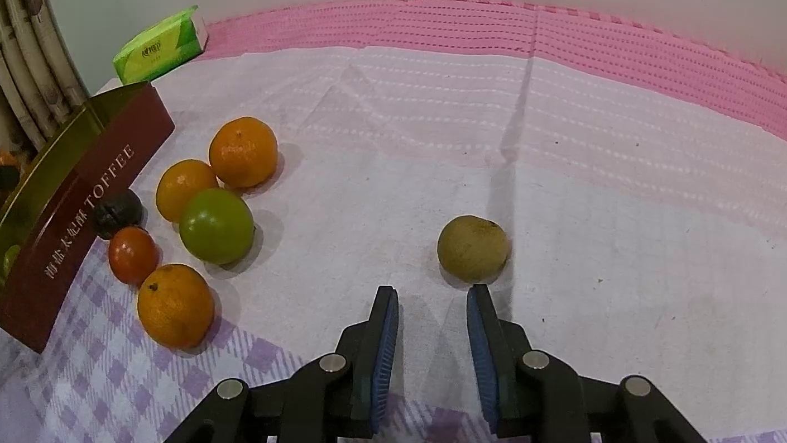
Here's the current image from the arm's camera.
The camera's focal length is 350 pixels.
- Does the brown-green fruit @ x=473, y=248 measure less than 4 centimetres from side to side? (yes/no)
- yes
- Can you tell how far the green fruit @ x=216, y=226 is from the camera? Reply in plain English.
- Seen from the camera, the green fruit @ x=216, y=226 lies at a depth of 12.6 centimetres.
